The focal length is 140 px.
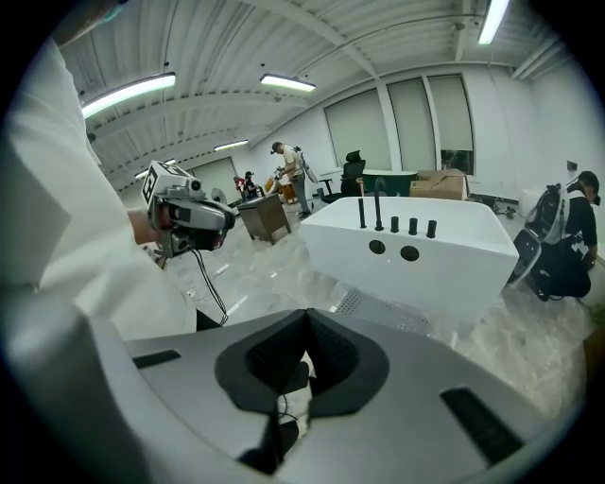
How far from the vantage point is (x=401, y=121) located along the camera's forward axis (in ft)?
7.359

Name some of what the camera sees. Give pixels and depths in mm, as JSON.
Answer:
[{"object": "tub", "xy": [416, 250], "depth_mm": 663}, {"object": "mat", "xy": [378, 311], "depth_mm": 916}]

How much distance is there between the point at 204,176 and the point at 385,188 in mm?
6098

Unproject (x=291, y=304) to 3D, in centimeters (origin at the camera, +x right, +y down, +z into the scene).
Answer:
(-13.6, 57.7, 120.8)

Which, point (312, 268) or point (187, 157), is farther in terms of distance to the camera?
point (187, 157)

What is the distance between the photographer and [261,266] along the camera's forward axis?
1919 mm

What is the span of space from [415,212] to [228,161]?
6.498m

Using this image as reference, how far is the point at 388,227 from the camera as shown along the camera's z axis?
31.16 inches

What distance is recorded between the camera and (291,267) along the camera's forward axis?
169.6 cm

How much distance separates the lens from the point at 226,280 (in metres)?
1.820

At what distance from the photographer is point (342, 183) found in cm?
233.5

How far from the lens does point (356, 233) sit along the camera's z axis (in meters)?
0.901

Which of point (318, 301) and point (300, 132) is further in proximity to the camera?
point (300, 132)

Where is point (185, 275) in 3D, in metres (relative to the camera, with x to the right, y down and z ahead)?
(-2.321, 0.673, 2.211)

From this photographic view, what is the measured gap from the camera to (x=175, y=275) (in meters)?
2.315

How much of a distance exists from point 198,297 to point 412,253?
2.376m

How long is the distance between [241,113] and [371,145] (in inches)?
131.88

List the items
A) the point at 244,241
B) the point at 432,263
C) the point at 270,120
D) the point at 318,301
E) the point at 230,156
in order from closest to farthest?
the point at 432,263 → the point at 318,301 → the point at 244,241 → the point at 270,120 → the point at 230,156
